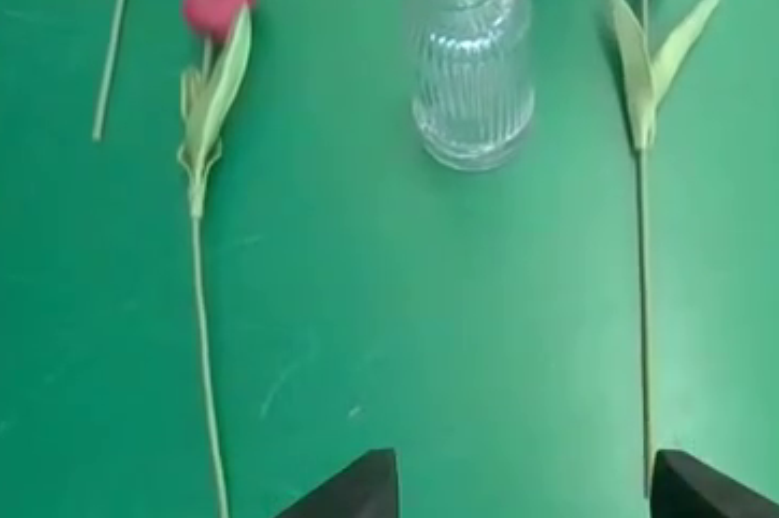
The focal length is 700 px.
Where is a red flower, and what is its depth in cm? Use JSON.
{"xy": [203, 16], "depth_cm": 38.4}
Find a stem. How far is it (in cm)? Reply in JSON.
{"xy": [199, 261], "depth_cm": 37.7}
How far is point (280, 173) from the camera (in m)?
0.389
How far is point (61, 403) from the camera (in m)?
0.363
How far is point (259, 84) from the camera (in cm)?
40.5
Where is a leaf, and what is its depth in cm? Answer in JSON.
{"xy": [681, 39], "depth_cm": 38.3}
